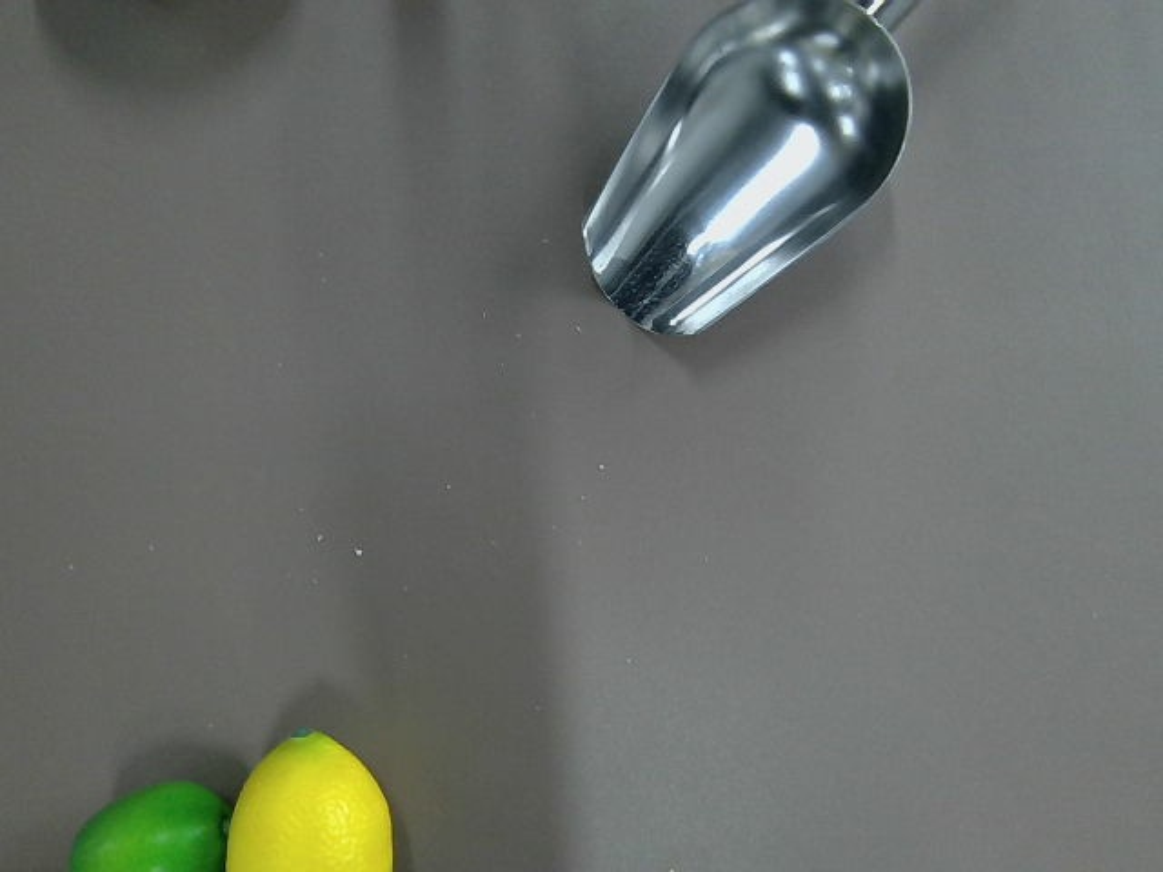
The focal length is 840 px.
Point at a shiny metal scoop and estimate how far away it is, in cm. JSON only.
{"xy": [755, 155], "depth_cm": 34.9}
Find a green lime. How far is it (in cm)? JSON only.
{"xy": [151, 825], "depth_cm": 35.1}
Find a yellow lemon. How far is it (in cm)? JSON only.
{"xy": [309, 807], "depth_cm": 33.4}
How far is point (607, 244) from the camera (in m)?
0.363
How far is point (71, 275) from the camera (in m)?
0.404
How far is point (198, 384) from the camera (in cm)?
39.6
